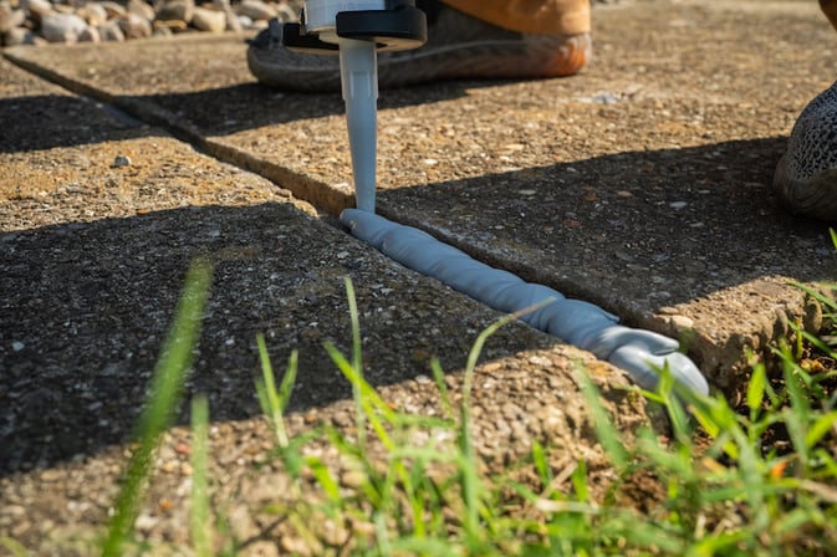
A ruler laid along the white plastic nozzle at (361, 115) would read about 95mm.
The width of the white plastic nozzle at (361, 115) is 17mm.
